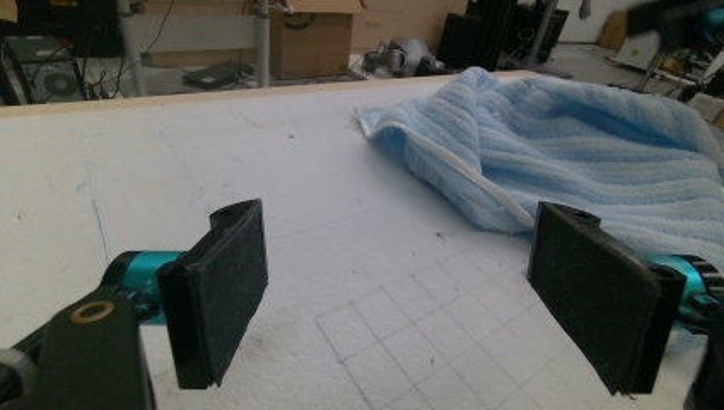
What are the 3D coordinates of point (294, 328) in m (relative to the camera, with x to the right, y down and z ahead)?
(-0.030, 0.055, 0.163)

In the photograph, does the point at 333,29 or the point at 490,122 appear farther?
the point at 333,29

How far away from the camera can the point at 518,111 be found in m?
0.32

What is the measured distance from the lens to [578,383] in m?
0.16

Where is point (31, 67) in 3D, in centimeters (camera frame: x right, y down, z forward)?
(-107.0, -44.5, 119.2)

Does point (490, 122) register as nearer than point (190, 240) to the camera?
No

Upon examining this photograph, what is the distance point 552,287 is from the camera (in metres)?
0.09

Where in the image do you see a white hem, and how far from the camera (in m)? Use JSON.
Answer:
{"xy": [465, 171], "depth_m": 0.251}

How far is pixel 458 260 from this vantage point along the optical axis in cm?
21.6

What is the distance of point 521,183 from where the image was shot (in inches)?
10.98

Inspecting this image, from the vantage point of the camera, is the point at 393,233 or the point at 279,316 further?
the point at 393,233

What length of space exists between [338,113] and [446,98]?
0.388ft

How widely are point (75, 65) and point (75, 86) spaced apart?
0.07 m

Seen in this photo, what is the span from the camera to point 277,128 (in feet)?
1.06

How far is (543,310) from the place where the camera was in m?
0.19

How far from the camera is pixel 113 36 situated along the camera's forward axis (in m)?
1.99

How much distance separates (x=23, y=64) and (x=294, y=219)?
148.2 cm

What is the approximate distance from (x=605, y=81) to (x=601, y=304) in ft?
12.97
